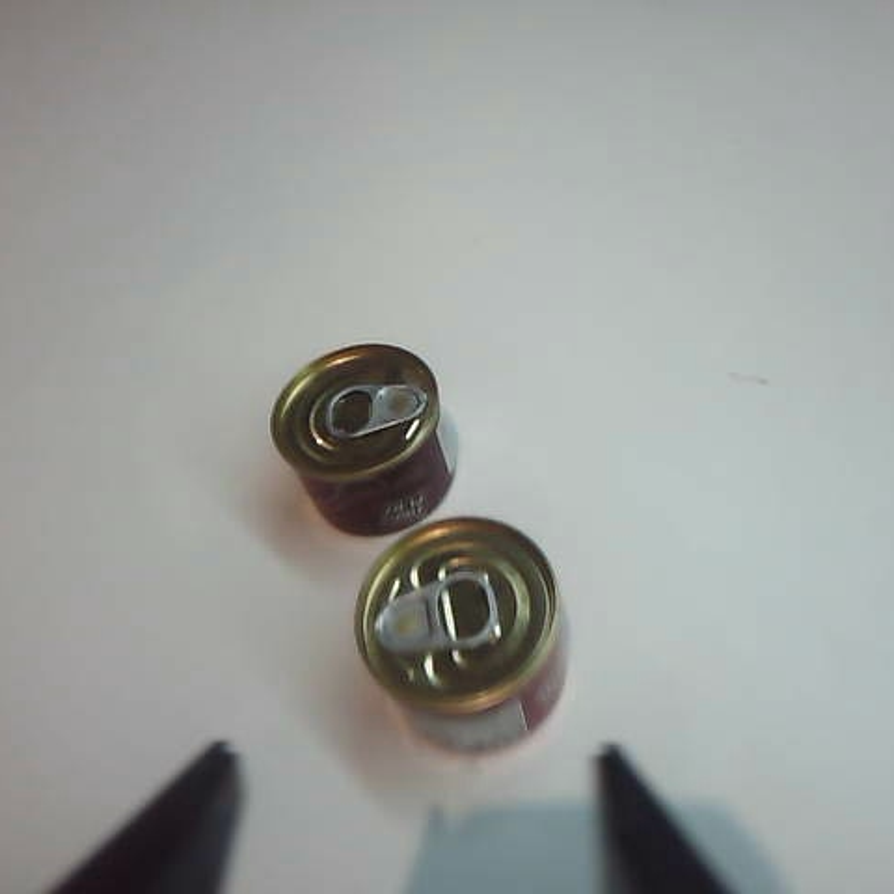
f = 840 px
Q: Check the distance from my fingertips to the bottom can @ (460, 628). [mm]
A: 125 mm
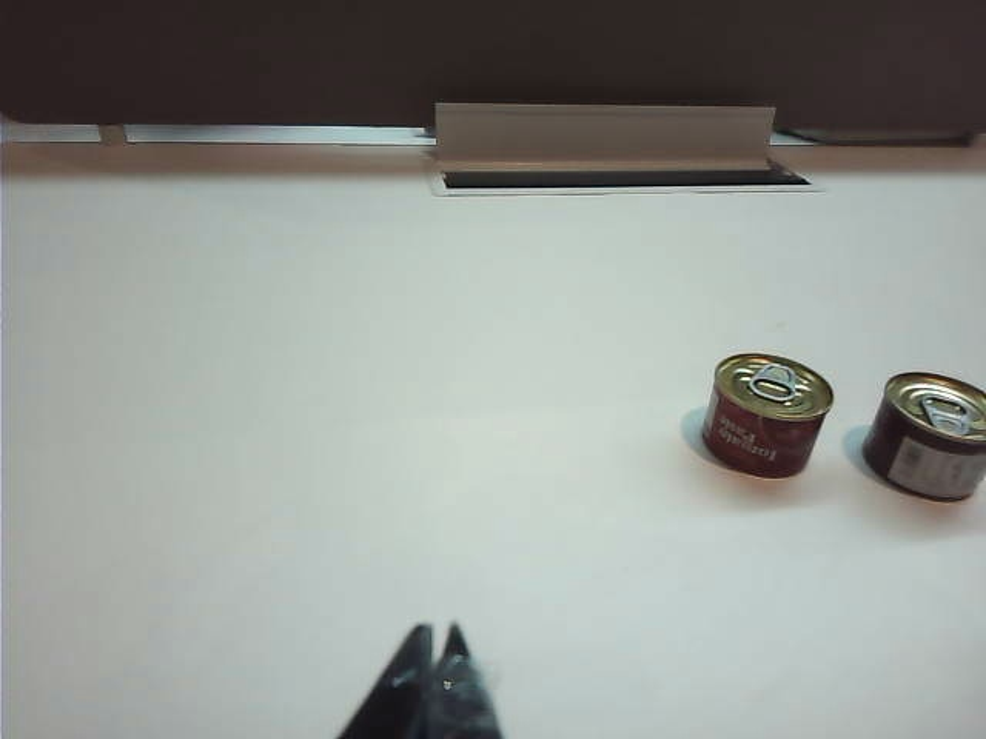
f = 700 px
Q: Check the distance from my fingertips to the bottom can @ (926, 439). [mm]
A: 302 mm
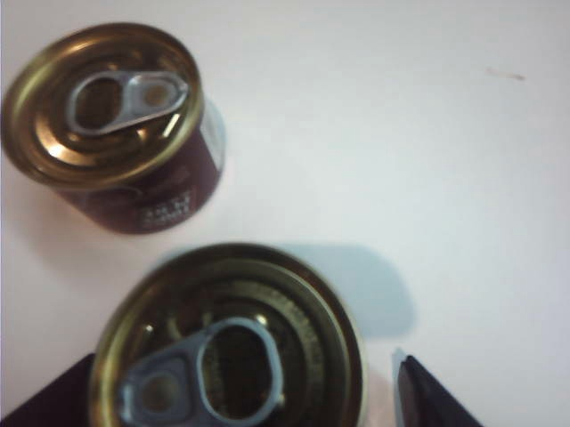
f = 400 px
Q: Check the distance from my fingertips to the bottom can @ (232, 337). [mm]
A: 16 mm
